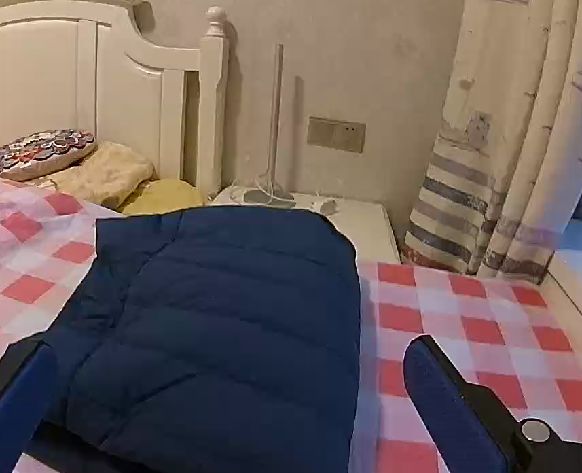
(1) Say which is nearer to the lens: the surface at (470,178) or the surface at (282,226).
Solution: the surface at (282,226)
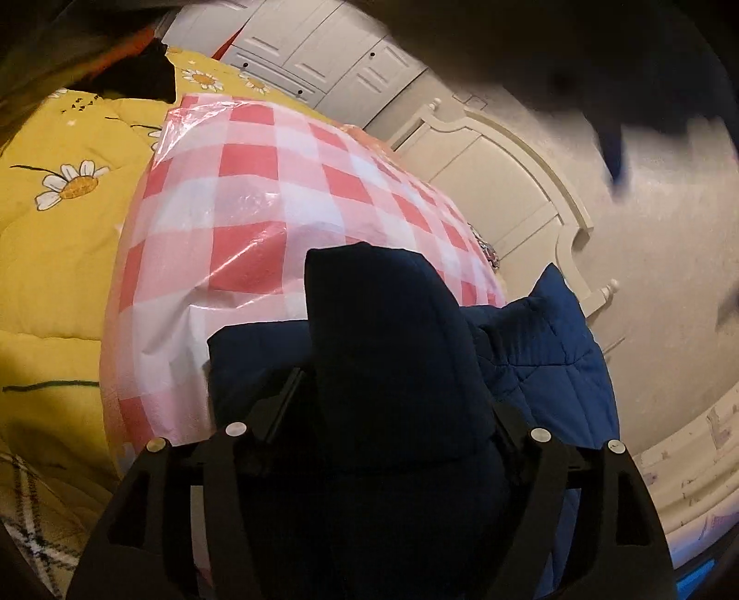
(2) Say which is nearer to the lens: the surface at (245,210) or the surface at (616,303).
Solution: the surface at (245,210)
